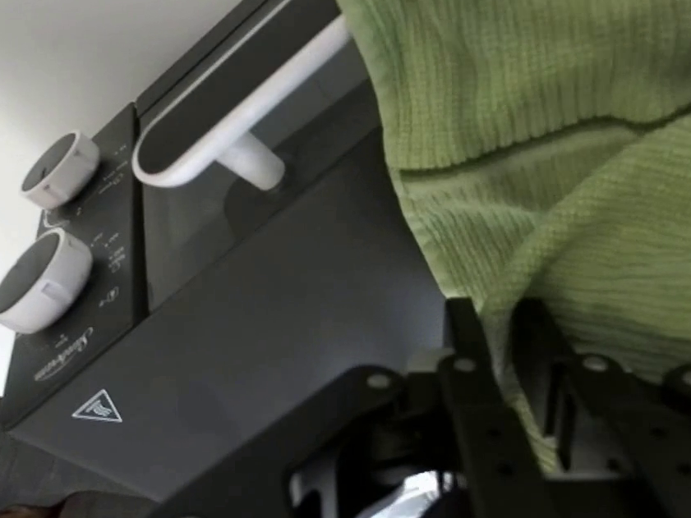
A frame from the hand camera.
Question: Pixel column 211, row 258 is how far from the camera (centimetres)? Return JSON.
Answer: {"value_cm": 20.4}

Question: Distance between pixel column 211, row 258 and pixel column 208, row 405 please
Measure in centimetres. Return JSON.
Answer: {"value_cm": 6.3}

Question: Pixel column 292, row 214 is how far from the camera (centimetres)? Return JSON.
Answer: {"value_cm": 19.3}

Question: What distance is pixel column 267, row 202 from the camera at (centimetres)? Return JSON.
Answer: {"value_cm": 20.1}

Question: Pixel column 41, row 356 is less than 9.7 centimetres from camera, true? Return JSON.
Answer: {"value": false}

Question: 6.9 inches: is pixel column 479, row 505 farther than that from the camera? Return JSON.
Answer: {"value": false}

